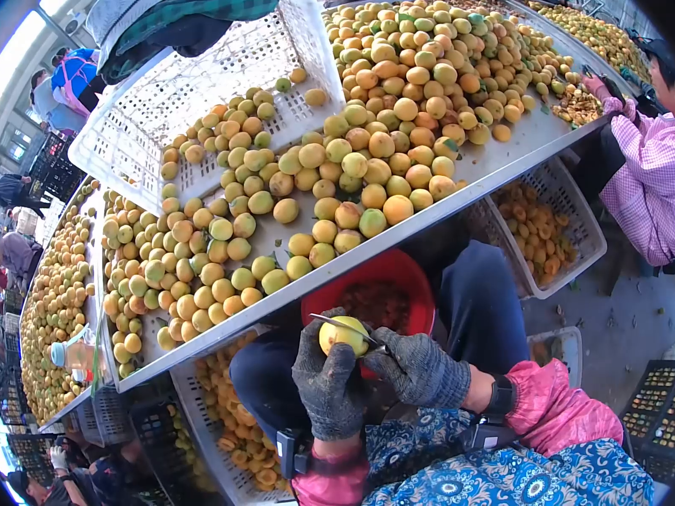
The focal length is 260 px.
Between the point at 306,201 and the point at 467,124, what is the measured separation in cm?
37.0

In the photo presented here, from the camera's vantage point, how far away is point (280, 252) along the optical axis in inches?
19.16

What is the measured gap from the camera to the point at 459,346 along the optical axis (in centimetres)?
34.0

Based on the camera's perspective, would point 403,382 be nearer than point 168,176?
Yes

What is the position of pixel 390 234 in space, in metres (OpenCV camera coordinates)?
(0.080, -0.028, 0.394)

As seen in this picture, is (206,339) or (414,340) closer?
(414,340)

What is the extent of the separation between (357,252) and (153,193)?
21.28 inches

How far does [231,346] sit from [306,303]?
0.276 m

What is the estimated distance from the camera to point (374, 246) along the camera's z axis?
393 mm

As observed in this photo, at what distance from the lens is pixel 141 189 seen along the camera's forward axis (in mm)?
482

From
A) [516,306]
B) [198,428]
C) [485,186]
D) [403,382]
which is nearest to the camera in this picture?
[403,382]

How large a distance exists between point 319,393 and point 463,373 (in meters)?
0.157

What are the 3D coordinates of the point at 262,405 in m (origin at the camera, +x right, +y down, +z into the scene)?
(-0.112, 0.226, 0.329)

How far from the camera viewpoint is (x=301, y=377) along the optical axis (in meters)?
0.249

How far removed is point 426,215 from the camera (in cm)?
39.3

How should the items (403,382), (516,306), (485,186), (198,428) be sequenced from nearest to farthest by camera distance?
(403,382), (516,306), (485,186), (198,428)

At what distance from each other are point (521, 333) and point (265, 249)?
48.1 centimetres

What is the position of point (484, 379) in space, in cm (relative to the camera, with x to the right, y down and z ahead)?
(17.0, 14.2, 23.8)

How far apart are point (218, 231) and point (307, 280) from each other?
21.5 cm

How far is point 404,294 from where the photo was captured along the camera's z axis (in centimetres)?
74.7

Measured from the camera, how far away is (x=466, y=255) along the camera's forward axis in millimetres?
360

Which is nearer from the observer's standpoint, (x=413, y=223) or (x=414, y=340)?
(x=414, y=340)

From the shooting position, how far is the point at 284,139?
0.546m
